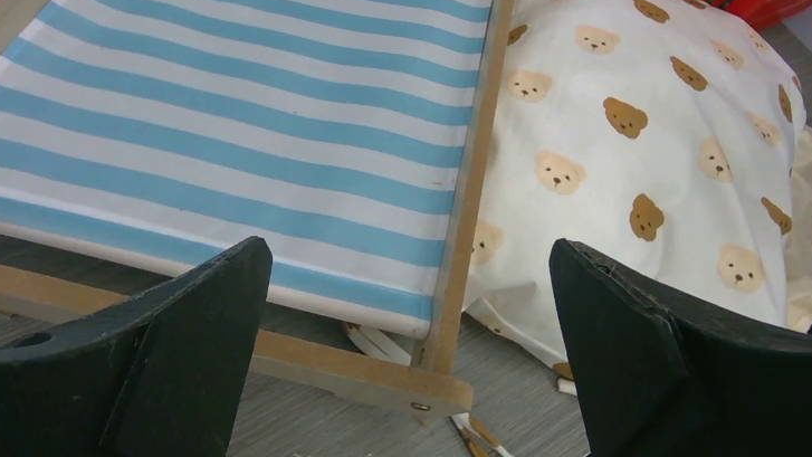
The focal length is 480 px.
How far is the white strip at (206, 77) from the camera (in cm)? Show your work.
Real span ≈ 33.7 cm
Opposite edges: (22, 32), (461, 141)
Span in pixels = √((461 − 22)² + (141 − 32)²) = 452 px
Distance from the camera = focal length × real span / span in pixels = 480 × 33.7 / 452 = 35.8 cm
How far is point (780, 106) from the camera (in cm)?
45.2
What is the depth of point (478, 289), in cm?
34.1
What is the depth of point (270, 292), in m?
0.291
